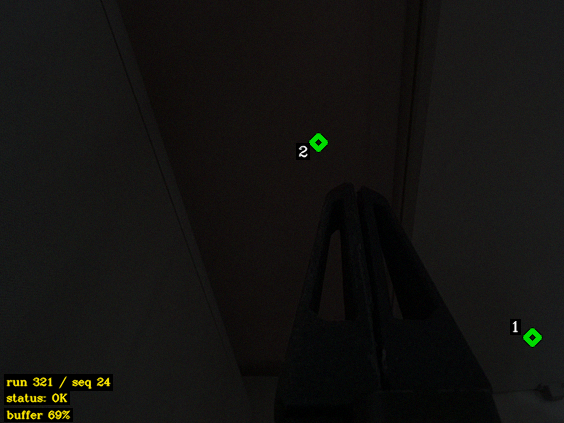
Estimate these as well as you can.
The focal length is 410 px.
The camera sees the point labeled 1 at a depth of 0.663 metres.
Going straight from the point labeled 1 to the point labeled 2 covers 0.508 metres.
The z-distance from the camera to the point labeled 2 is 0.551 metres.
